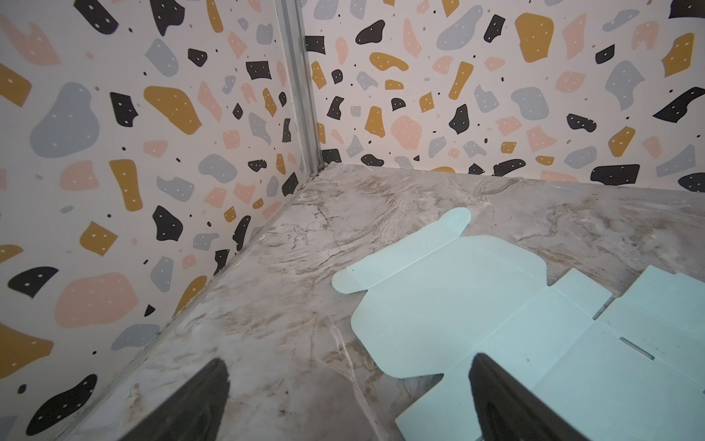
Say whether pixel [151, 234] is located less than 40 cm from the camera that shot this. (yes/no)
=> yes
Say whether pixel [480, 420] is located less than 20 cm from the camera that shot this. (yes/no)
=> yes
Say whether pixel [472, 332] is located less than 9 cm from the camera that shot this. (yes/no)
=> no
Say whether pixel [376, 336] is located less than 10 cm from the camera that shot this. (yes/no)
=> no
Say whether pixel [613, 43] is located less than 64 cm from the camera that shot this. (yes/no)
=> yes
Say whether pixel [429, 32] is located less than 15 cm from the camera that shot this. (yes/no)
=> no
